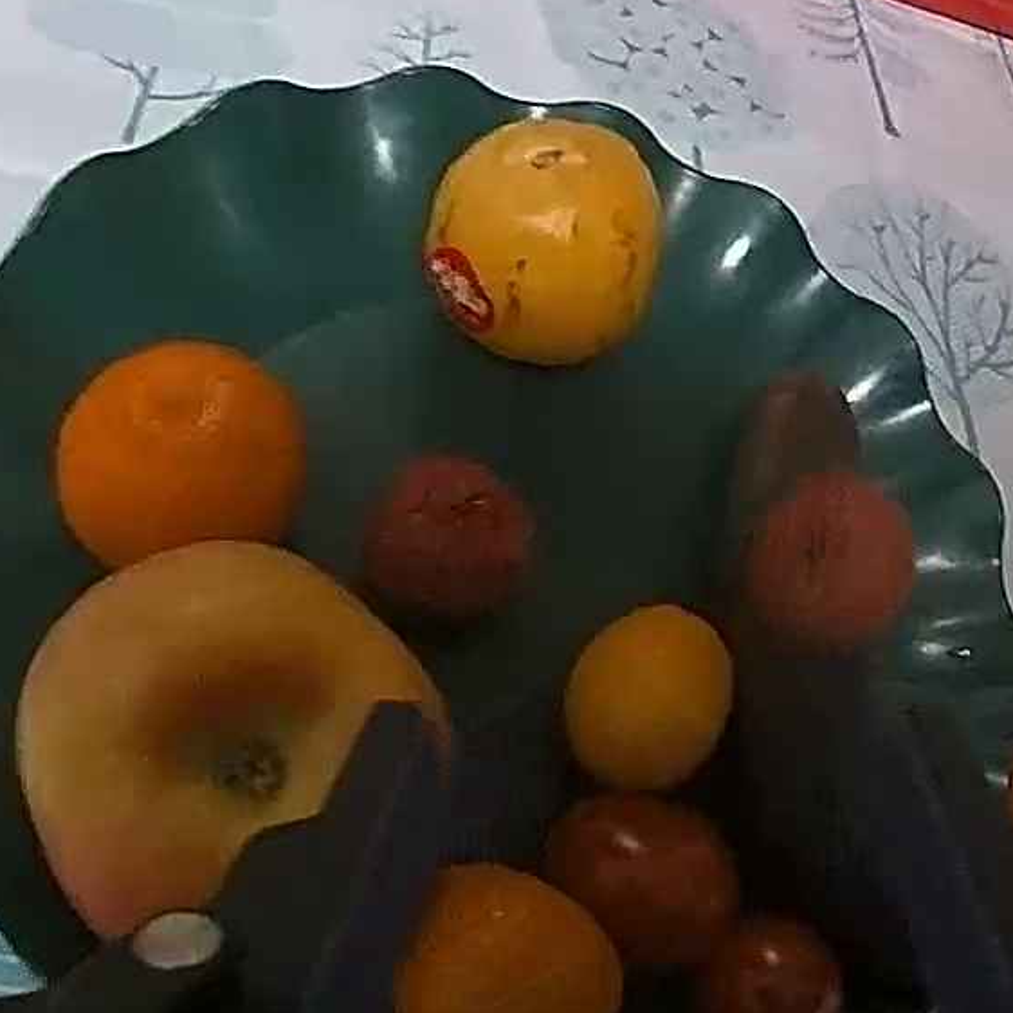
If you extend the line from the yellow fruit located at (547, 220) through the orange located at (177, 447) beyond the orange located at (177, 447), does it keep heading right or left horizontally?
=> left
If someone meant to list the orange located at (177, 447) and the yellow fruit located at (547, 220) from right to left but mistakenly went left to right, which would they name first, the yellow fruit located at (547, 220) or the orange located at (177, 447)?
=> the orange
